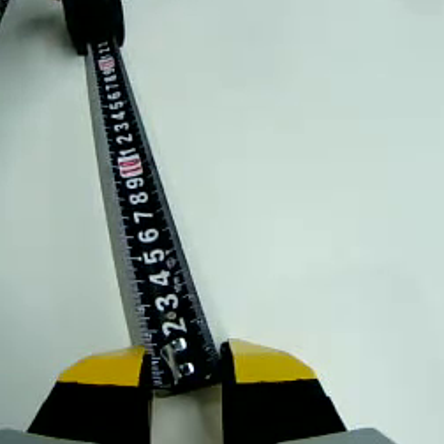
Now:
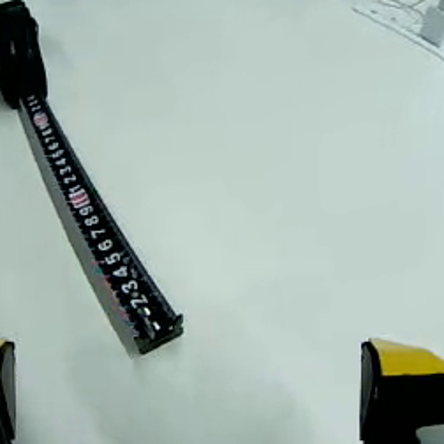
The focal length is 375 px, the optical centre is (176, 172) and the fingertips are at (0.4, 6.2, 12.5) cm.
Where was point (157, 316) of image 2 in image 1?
[194, 354]
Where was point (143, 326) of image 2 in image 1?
[168, 367]
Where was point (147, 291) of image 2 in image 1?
[188, 315]
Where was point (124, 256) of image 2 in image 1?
[169, 256]
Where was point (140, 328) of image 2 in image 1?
[163, 368]
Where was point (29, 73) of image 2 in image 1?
[103, 15]
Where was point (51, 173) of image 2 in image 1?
[104, 128]
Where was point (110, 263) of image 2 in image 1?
[148, 262]
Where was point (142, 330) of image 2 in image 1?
[166, 370]
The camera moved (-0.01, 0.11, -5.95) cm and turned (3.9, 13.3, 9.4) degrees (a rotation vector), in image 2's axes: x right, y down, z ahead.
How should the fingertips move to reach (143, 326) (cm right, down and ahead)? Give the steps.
Same point in image 1: (168, 367)
Lens distortion: large, but it mostly cancels out here
Corrected for the turn = (168, 367) rotated by (-3.9, -13.3, -9.4) degrees = (114, 412)
Shift in y = 412 - 326 = 86 px
Pixels from centre = 412 - 172 = 240 px
Depth = (focal length * move down - pixels from centre * move ahead) / shift = (375 * 0.11 - 240 * (-5.95)) / 86 = (41.25 - (-1428)) / 86 = 1469.25 / 86 = 17.1 cm
Right of the camera: about -1.6 cm
Down from the camera: about 7.5 cm
Offset = (right, down, depth) - fingertips = (-1.6, 7.5, 17.1) - (0.4, 6.2, 12.5) = (-2.0, 1.3, 4.6) cm
Would the fingertips close on that exact spot? no
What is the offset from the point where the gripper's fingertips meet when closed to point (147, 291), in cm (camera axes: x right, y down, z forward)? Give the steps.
Same point in image 1: (188, 315)
Lens distortion: small
Corrected for the turn = (188, 315) rotated by (-3.9, -13.3, -9.4) degrees = (126, 350)
Shift in y = 350 - 291 = 59 px
Pixels from centre = 350 - 172 = 178 px
Depth = (focal length * move down - pixels from centre * move ahead) / shift = (375 * 0.11 - 178 * (-5.95)) / 59 = (41.25 - (-1059.1)) / 59 = 1100.35 / 59 = 18.6 cm
Right of the camera: about -1.5 cm
Down from the camera: about 6.1 cm
Offset = (right, down, depth) - fingertips = (-1.5, 6.1, 18.6) - (0.4, 6.2, 12.5) = (-1.9, -0.1, 6.1) cm
Would the fingertips close on that exact spot? no
